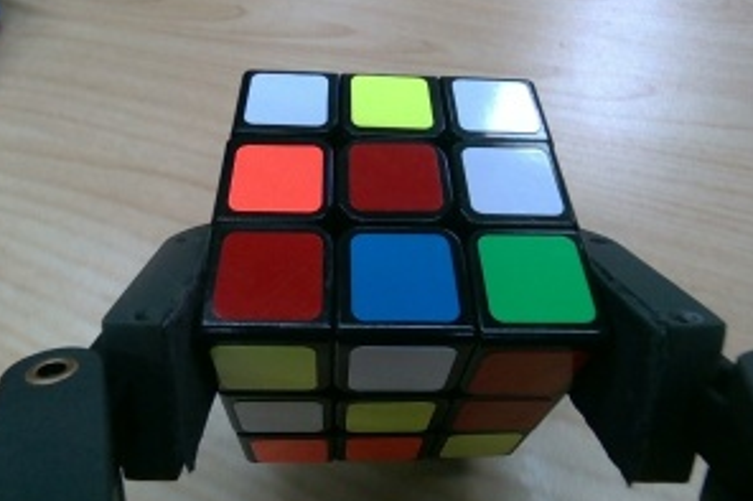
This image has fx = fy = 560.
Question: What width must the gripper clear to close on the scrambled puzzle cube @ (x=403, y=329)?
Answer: Around 5.1 centimeters

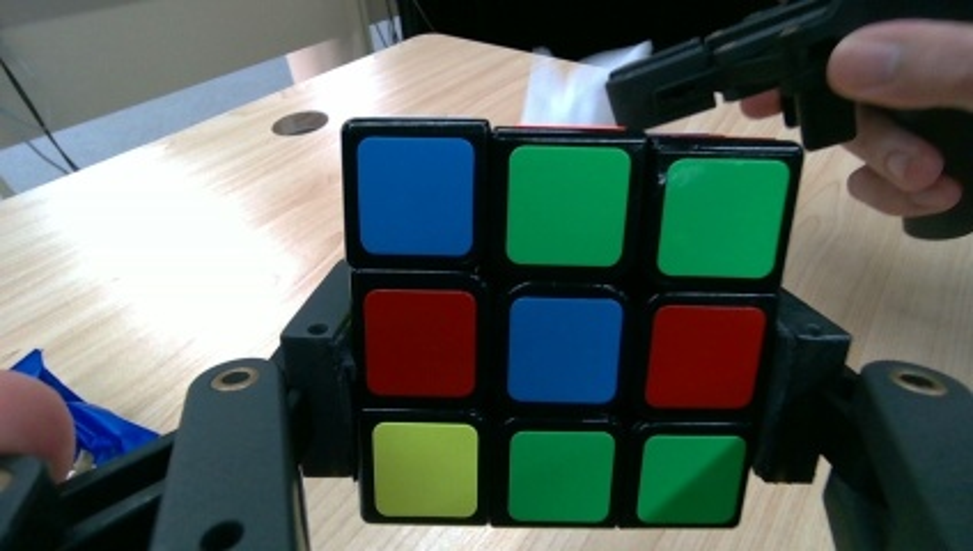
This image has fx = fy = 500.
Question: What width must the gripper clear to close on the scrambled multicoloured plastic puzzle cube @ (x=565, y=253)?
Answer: Around 6.2 centimeters

